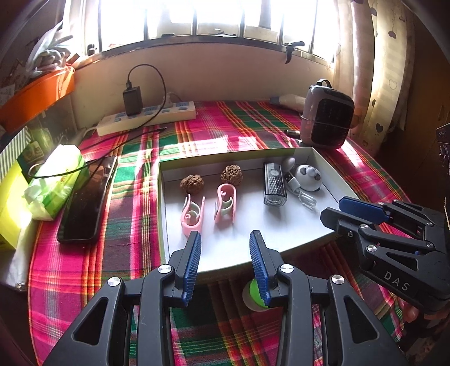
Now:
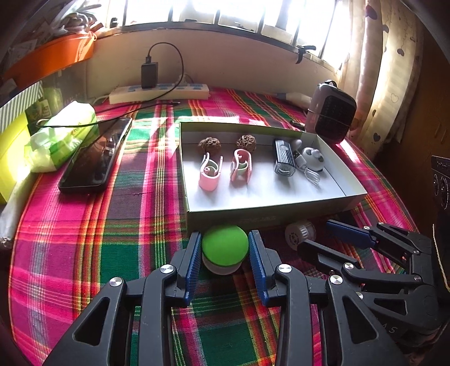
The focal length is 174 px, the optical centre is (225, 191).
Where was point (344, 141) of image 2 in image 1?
[346, 142]
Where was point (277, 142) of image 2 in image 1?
[266, 167]
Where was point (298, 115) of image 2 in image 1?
[294, 119]
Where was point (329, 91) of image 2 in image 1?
[322, 94]
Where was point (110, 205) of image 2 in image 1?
[103, 257]
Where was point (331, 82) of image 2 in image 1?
[324, 82]
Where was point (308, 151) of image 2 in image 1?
[303, 170]
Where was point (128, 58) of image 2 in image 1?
[111, 85]
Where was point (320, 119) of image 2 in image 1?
[316, 127]
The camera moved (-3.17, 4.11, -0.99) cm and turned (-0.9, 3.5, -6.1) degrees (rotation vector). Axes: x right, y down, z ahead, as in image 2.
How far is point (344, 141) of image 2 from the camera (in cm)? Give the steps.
Match in image 1: (346, 142)
Lens distortion: too large to triangulate
Depth by eye ≈ 41.6 cm
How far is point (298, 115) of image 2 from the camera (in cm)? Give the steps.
Match in image 1: (294, 119)
Lens distortion: too large to triangulate
Depth by eye ≈ 45.9 cm
